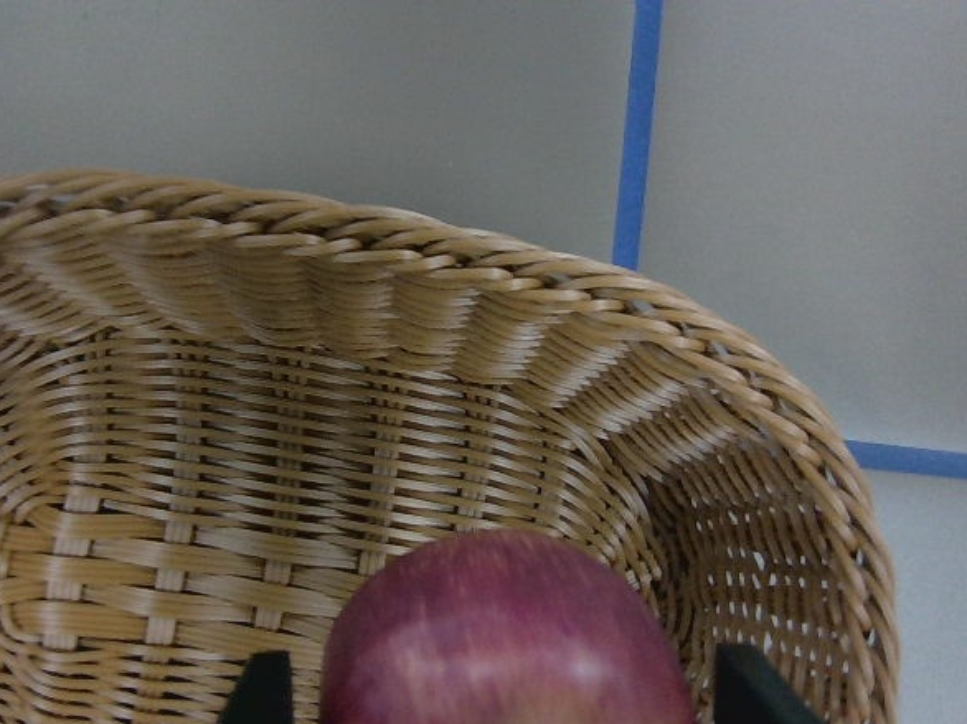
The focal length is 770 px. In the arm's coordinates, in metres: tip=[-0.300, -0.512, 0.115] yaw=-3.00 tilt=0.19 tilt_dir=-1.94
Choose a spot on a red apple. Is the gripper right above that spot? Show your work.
Red apple: at (505, 662)
Spot straight below the gripper: (498, 671)
Offset right in the image: about -0.002 m
Offset up in the image: about 0.009 m
Image right, in the arm's axes = (cos(yaw), sin(yaw)) = (cos(-3.00), sin(-3.00)) = (-0.990, -0.141)
Image up, in the arm's axes = (-sin(yaw), cos(yaw)) = (0.141, -0.990)
Move = offset right * image right + offset up * image up = -0.002 * (-0.990, -0.141) + 0.009 * (0.141, -0.990) = (0.003, -0.009) m
Target = tip + move = (-0.300, -0.512) + (0.003, -0.009) = (-0.297, -0.521) m
Length of the move = sqrt(0.003^2 + (-0.009)^2) = 0.009 m
Lined up (within 0.02 m)? 0.009 < 0.02, so yes
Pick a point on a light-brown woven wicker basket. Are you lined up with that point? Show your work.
Light-brown woven wicker basket: at (405, 314)
Spot straight below the gripper: (498, 671)
Offset right in the image: about -0.015 m
Offset up in the image: about 0.086 m
Image right, in the arm's axes = (cos(yaw), sin(yaw)) = (cos(-3.00), sin(-3.00)) = (-0.990, -0.141)
Image up, in the arm's axes = (-sin(yaw), cos(yaw)) = (0.141, -0.990)
Move = offset right * image right + offset up * image up = -0.015 * (-0.990, -0.141) + 0.086 * (0.141, -0.990) = (0.027, -0.083) m
Target = tip + move = (-0.300, -0.512) + (0.027, -0.083) = (-0.273, -0.595) m
Length of the move = sqrt(0.027^2 + (-0.083)^2) = 0.087 m
Lined up (within 0.02 m)? 0.087 >= 0.02, so no
